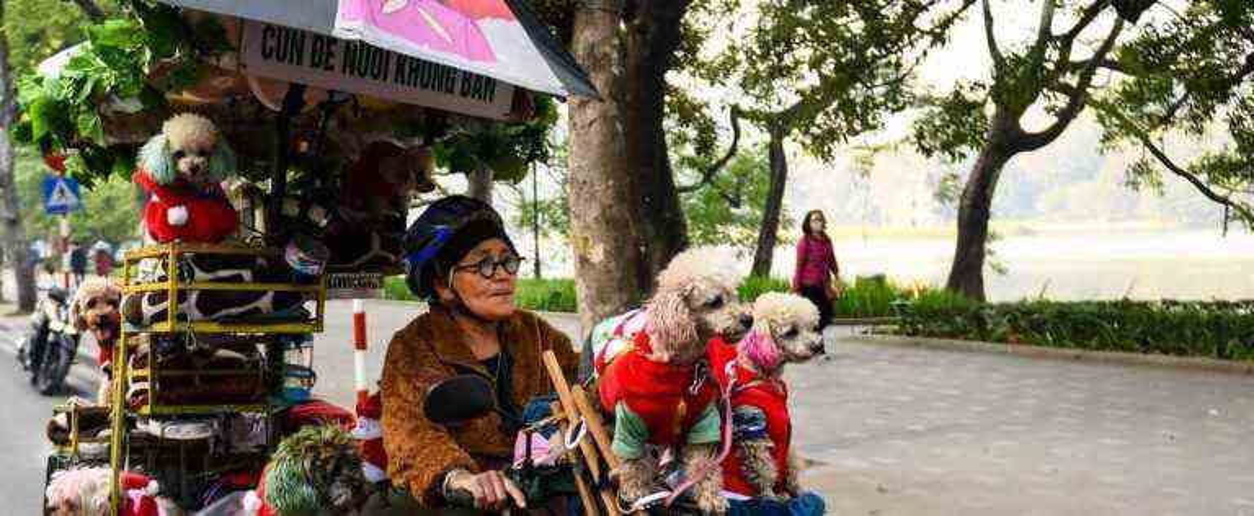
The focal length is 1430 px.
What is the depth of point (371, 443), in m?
4.512
